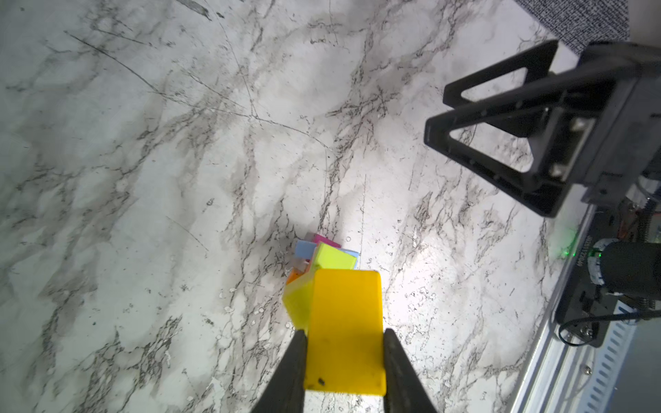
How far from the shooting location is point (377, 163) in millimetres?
279

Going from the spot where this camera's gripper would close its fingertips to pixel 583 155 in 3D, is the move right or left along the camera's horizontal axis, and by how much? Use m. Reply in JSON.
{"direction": "right", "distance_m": 0.111}

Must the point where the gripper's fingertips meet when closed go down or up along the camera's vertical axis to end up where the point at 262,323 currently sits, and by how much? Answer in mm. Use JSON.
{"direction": "down", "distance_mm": 60}

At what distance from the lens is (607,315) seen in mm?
296

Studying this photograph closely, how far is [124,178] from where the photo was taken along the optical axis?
23.3 cm

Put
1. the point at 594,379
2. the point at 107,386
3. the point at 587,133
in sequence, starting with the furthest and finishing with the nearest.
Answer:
the point at 594,379 → the point at 107,386 → the point at 587,133

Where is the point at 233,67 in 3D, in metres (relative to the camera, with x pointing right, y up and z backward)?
(-0.120, 0.151, -0.258)

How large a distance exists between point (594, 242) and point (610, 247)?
0.02 meters

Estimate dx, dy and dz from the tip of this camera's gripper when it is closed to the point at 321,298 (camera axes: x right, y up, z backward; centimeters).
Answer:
(-0.7, 1.7, -0.2)

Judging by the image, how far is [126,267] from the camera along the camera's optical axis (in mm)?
228

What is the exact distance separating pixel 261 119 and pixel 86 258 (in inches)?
8.38

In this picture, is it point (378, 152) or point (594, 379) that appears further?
point (594, 379)

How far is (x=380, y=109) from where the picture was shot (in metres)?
0.28

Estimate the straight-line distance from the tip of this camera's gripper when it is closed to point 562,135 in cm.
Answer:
13.6

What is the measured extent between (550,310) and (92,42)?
0.61m

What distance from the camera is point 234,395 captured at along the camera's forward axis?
0.24 m

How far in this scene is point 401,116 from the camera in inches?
11.37

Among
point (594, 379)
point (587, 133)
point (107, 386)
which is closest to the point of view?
point (587, 133)

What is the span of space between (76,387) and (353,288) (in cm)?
30.4

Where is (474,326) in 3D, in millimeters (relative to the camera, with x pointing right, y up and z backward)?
(166, -132, -286)

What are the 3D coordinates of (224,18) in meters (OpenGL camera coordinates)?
(-0.131, 0.204, -0.260)

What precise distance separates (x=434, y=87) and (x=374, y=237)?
19.9 cm

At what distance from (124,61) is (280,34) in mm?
165

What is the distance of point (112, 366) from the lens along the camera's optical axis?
22.1cm

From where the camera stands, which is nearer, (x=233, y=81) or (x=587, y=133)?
(x=587, y=133)

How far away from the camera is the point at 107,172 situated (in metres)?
0.23
